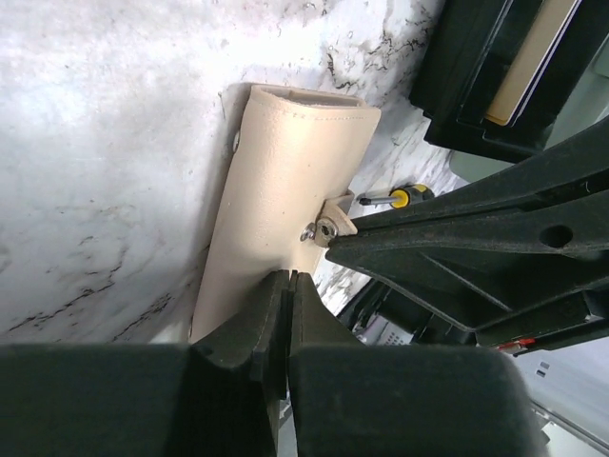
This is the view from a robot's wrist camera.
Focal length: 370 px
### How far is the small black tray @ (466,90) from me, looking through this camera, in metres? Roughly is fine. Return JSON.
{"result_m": 0.18}

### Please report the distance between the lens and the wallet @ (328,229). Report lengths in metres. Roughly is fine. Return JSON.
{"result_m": 0.15}

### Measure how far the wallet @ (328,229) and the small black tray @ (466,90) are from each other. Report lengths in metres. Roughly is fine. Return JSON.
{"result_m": 0.10}

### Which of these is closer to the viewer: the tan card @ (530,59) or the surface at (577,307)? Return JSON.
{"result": "surface at (577,307)"}

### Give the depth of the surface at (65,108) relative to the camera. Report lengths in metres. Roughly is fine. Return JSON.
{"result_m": 0.07}

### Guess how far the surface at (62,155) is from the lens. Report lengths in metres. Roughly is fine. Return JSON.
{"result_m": 0.07}

